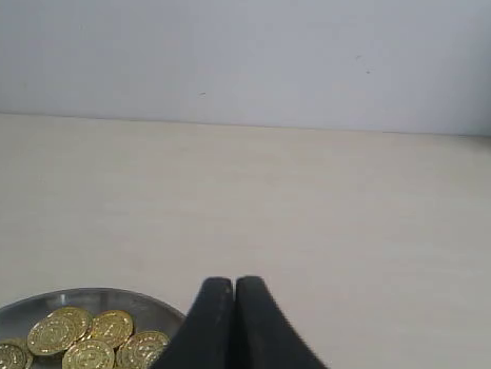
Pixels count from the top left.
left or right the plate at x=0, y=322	left
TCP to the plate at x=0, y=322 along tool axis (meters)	0.22
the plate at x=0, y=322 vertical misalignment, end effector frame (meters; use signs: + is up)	-0.16
